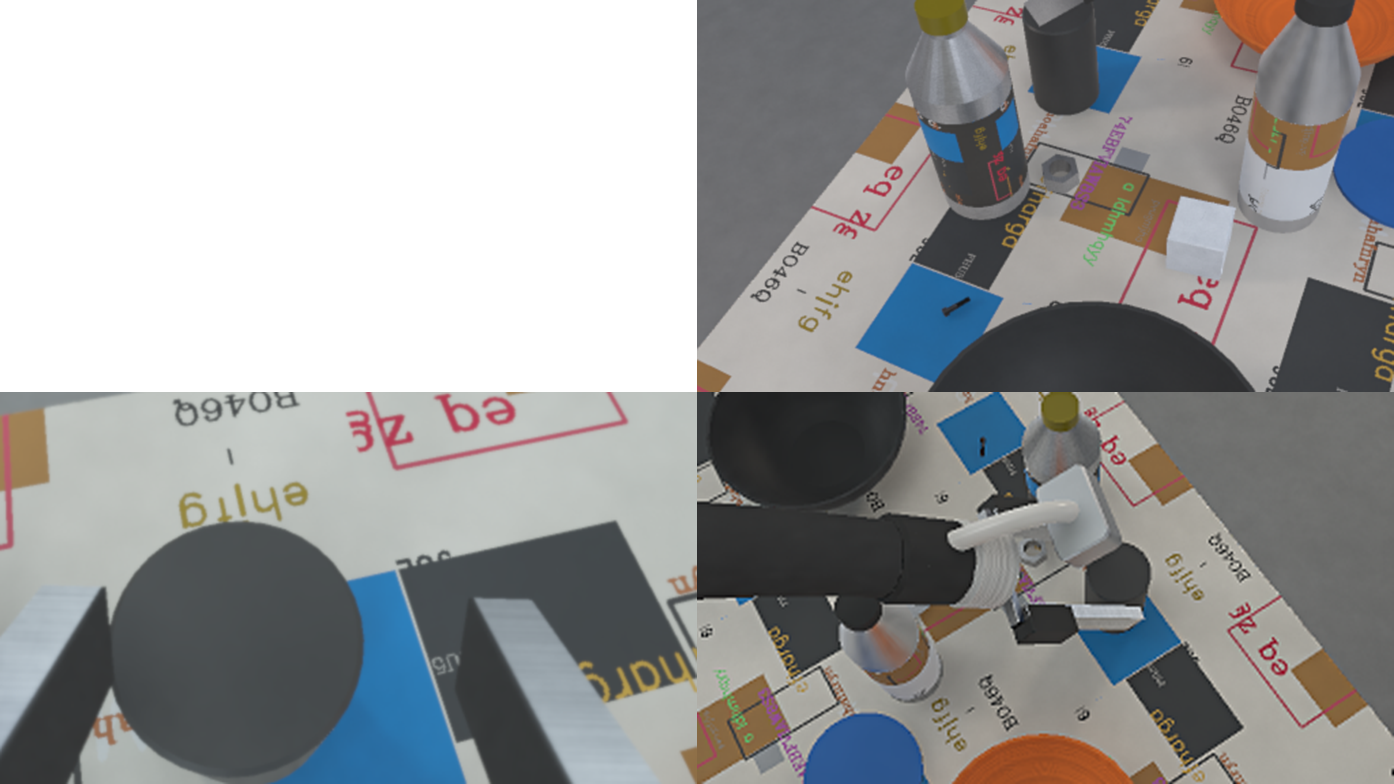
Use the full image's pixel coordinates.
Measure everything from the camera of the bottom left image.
**Tell me the along-axis distance from the gripper's tips to the cylinder seen at (237, 652). (Unit: millimetres)**
approximately 14 mm

**Say whether the cylinder seen at (237, 652) is left of the gripper.**
yes

**Would the jaws have to travel up or down in the wrist-cam image to be aimed directly at the cylinder seen at (237, 652)?**
down

